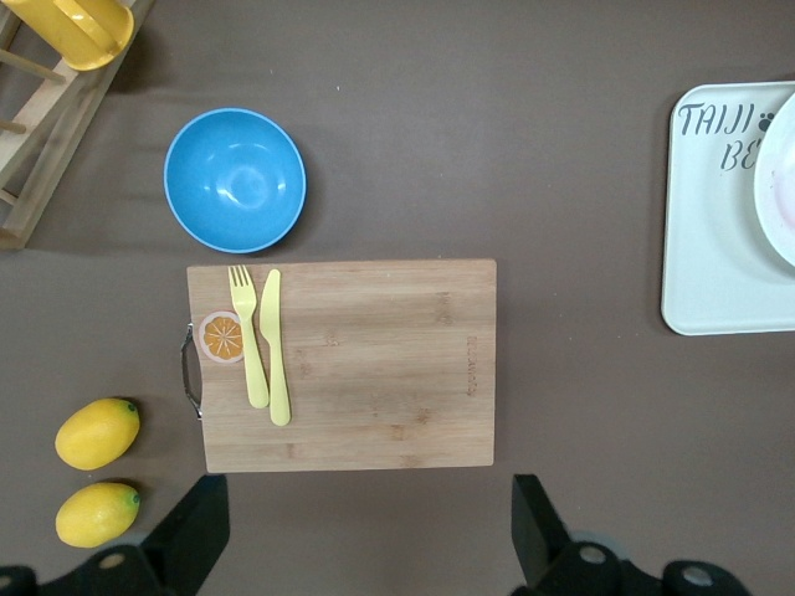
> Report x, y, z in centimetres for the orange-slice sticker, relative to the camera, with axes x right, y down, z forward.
(-19.8, 2.9, 52.2)
